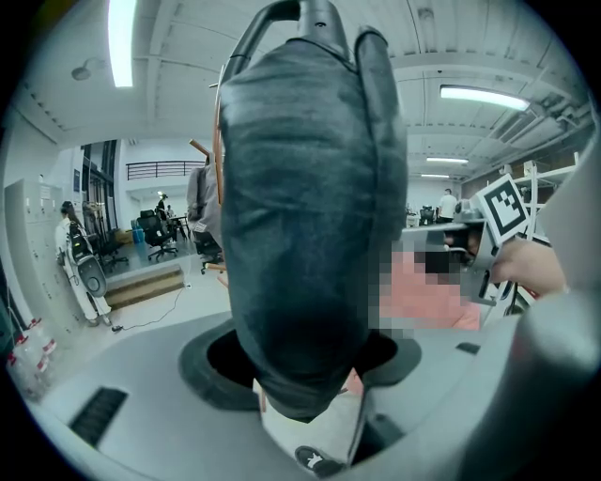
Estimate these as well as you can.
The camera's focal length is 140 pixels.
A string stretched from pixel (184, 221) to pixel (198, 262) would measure 192 centimetres.
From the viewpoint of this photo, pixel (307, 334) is 6 centimetres away.
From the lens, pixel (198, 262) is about 222 centimetres away.
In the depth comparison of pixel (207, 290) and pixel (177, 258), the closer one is pixel (207, 290).
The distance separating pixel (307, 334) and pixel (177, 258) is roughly 288 centimetres.
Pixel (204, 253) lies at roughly 202 centimetres from the camera.
